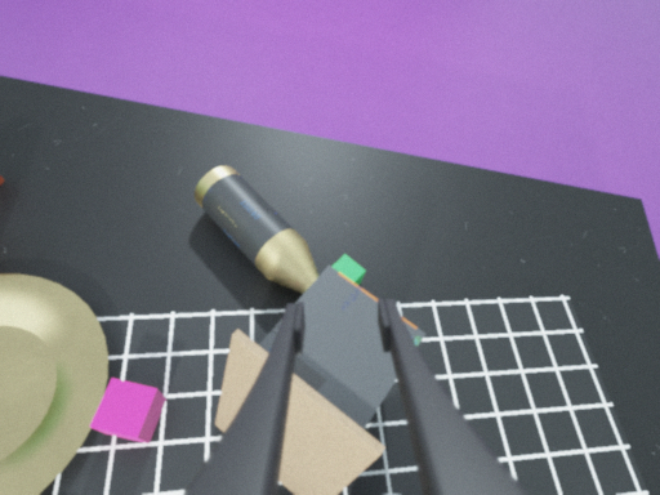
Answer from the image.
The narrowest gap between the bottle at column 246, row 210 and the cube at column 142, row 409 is 5.8 inches.
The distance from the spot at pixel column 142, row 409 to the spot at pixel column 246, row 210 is 8.3 inches.
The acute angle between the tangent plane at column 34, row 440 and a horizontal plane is 18°.
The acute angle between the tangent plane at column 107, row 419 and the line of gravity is 90°.
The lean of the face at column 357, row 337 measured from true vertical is 90°.
